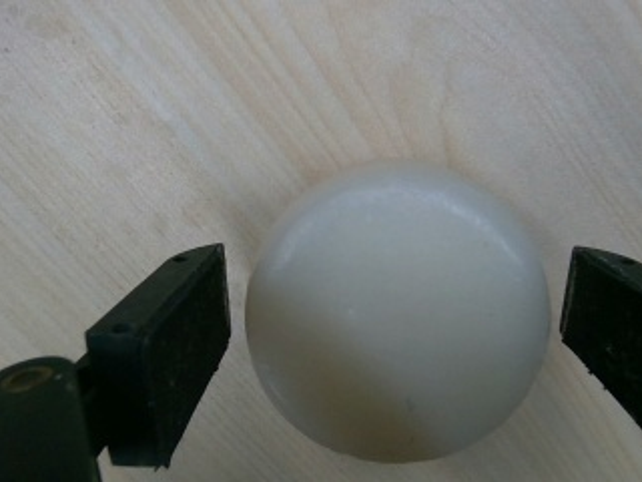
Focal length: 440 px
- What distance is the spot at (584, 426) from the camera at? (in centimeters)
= 12.7
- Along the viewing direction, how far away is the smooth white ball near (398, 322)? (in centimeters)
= 7.7
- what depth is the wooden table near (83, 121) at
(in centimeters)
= 12.0
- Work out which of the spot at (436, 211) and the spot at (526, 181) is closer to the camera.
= spot at (436, 211)
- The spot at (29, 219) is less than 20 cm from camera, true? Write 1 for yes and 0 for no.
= 1
